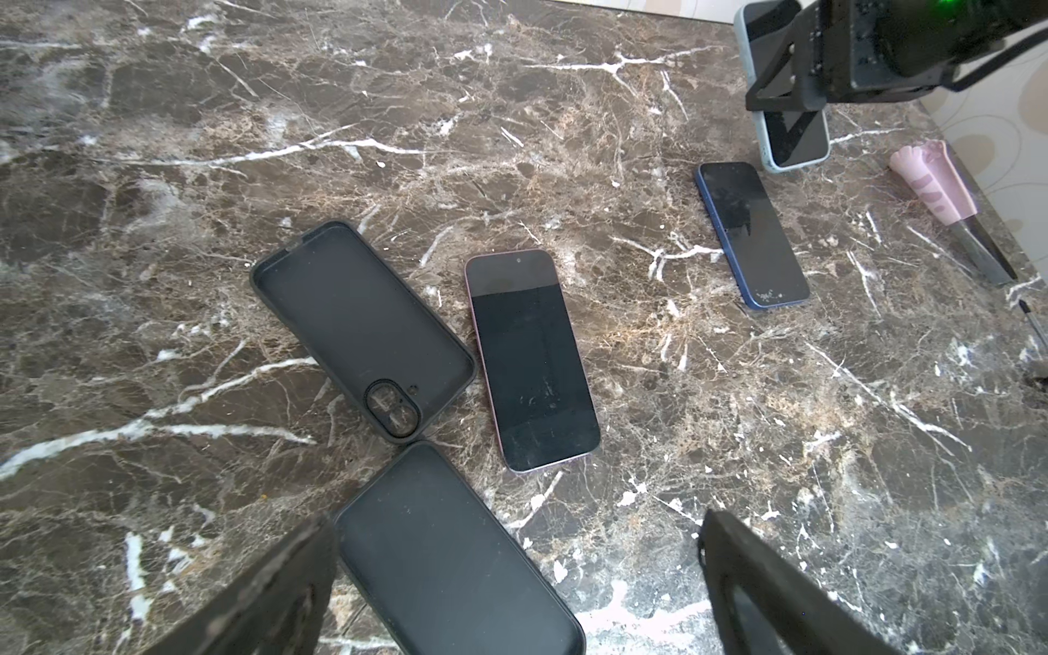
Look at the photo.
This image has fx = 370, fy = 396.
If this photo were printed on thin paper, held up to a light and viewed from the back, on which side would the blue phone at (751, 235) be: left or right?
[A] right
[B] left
[B]
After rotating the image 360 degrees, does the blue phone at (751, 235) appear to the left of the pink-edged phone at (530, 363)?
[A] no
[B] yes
[A]
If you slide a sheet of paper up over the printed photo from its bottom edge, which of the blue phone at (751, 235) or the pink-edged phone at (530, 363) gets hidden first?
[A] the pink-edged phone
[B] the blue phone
[A]
